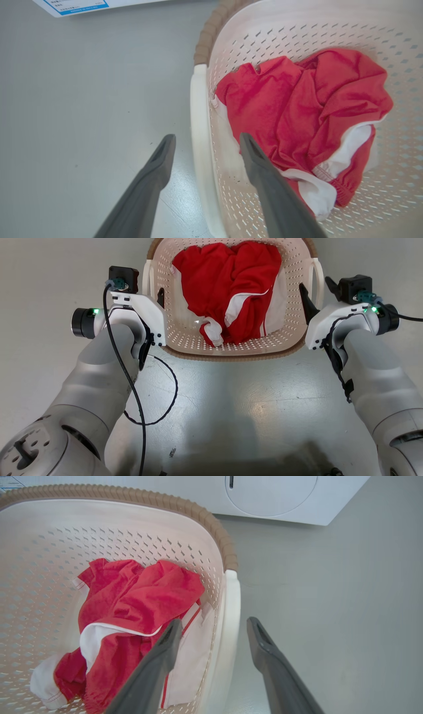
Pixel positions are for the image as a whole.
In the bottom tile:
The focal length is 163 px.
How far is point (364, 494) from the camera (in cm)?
27.1
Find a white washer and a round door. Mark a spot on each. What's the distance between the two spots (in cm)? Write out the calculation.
White washer: pixel (333, 502), depth ≈ 18.3 cm
Round door: pixel (271, 492), depth ≈ 18.8 cm
Gap in the image plane ≈ 7.4 cm
Depth gap = 18.8 - 18.3 = 0.5 cm
Total distance = √(gap in the image plane² + depth gap²) = √(7.4² + 0.5²) = 7.4 cm
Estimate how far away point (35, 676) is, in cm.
15.0
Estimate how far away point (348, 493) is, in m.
0.167
